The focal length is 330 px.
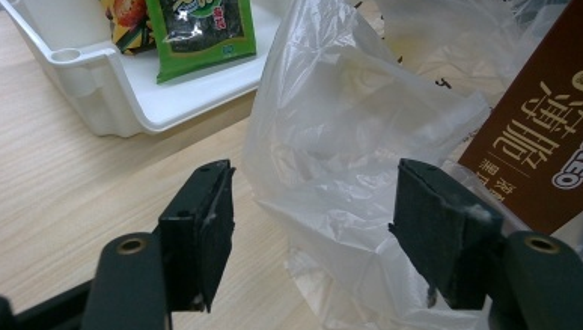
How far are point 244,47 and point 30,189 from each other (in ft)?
0.747

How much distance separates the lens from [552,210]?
6.02 inches

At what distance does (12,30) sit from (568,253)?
50.1 cm

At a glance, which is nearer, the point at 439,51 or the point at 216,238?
the point at 216,238

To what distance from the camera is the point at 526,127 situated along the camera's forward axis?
0.144 metres

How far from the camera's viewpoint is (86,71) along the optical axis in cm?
19.6

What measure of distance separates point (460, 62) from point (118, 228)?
1.035 feet

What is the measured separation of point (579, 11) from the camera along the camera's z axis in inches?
4.51

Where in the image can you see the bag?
(347, 130)

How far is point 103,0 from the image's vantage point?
311 millimetres

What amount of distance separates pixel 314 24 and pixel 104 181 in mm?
182

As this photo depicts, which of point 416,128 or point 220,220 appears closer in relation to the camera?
point 220,220

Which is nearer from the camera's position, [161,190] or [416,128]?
[416,128]

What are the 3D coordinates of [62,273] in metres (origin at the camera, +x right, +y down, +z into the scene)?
(-0.132, 0.062, 0.187)

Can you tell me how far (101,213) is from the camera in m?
0.216

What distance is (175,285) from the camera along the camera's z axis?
72mm

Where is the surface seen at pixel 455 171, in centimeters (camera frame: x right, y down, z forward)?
(8.8, 0.3, 17.5)

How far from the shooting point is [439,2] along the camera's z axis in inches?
9.87
